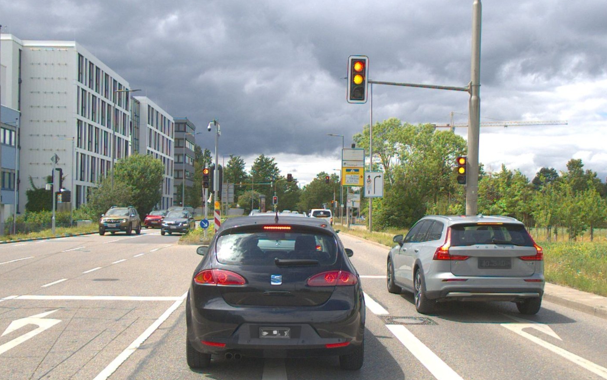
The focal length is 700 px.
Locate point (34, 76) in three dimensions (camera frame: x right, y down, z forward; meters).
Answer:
(-29.92, -11.93, 77.39)

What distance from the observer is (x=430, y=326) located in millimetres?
9383

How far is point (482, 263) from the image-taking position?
979 cm

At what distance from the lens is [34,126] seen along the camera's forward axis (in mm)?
77219

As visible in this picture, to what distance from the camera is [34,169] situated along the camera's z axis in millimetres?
76950

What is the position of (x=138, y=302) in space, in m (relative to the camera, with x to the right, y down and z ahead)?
(-2.74, 1.78, 11.54)

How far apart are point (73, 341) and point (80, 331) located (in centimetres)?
72

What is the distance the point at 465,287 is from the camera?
9.97 metres

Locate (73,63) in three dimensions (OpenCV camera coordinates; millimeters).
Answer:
(-25501, -13362, 77403)

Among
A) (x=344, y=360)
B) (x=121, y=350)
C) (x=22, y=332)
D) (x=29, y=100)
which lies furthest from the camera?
(x=29, y=100)

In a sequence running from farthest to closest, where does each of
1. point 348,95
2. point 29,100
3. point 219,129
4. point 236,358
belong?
point 29,100 → point 219,129 → point 348,95 → point 236,358

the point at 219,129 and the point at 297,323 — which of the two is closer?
the point at 297,323

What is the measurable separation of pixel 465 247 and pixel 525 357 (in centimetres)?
270

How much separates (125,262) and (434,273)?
12.2 metres

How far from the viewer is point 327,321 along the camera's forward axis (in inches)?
245

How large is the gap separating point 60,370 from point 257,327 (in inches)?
80.7

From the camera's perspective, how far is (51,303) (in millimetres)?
11346

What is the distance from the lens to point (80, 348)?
7.67 m

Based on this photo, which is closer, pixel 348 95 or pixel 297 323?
pixel 297 323

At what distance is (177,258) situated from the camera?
2212 cm

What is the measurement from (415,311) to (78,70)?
73.1 metres

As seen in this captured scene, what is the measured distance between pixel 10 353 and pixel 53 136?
74.3 m

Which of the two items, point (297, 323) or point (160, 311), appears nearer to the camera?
point (297, 323)
